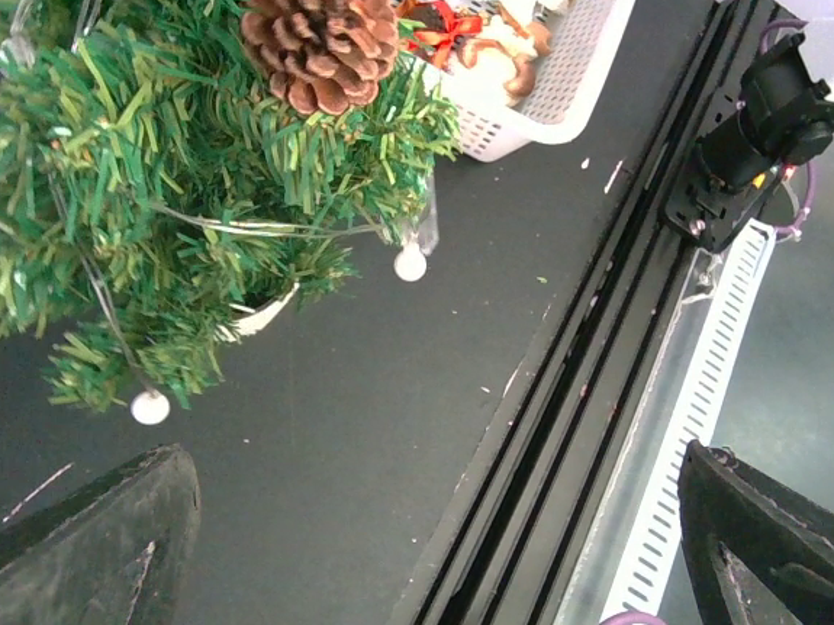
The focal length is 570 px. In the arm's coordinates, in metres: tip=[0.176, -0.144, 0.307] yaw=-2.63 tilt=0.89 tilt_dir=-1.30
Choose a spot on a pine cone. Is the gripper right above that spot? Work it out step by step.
Pine cone: pixel (318, 29)
Going straight down, the gripper lands at: (311, 512)
Error right in the picture ≈ -0.030 m
Error up in the picture ≈ 0.111 m
Picture right, in the arm's axes = (cos(yaw), sin(yaw)) = (cos(-2.63), sin(-2.63)) = (-0.872, -0.490)
Picture up, in the arm's axes = (-sin(yaw), cos(yaw)) = (0.490, -0.872)
Move = error right × picture right + error up × picture up = -0.030 × (-0.872, -0.490) + 0.111 × (0.490, -0.872) = (0.081, -0.082) m
New position = tip + move = (0.176, -0.144) + (0.081, -0.082) = (0.257, -0.226) m
Distance to move = √(0.081² + (-0.082)²) = 0.115 m
Lined up (within 0.02 m)? 0.115 ≥ 0.02, so no
